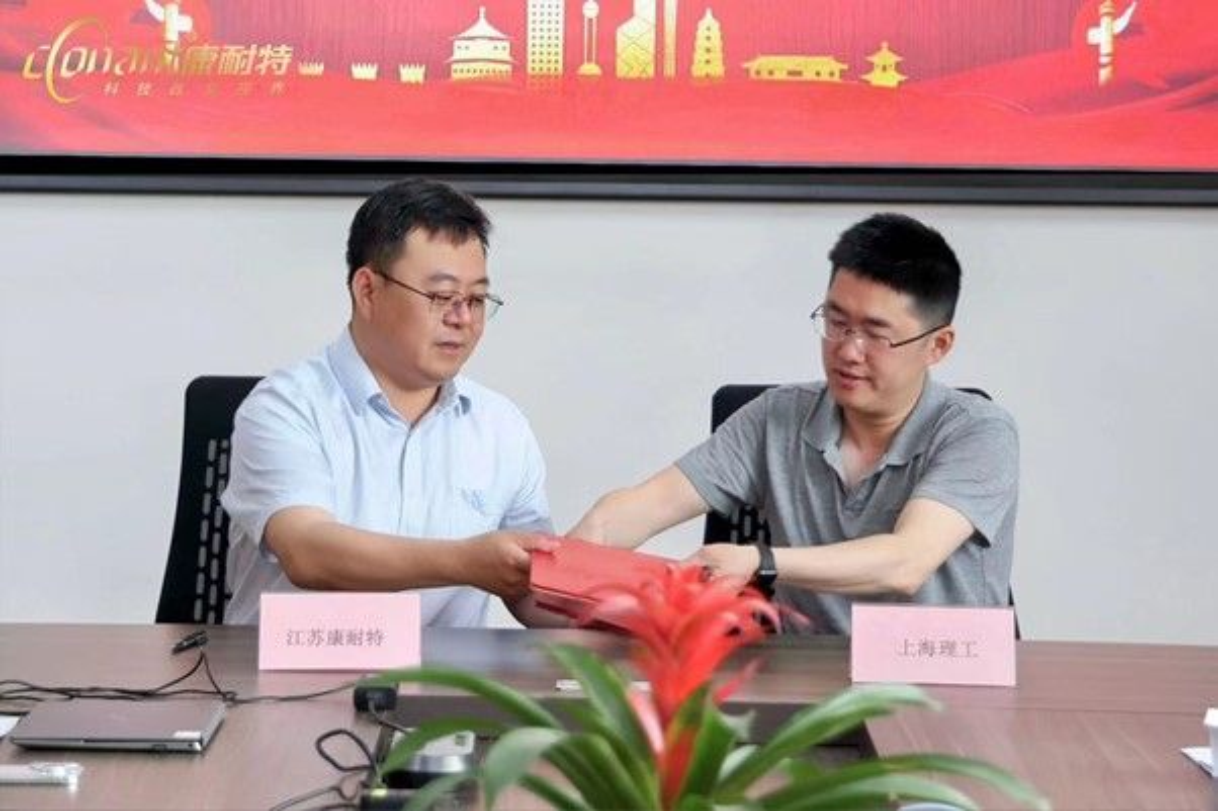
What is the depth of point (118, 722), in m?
2.207
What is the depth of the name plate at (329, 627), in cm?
252.5
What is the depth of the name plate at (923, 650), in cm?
253.5
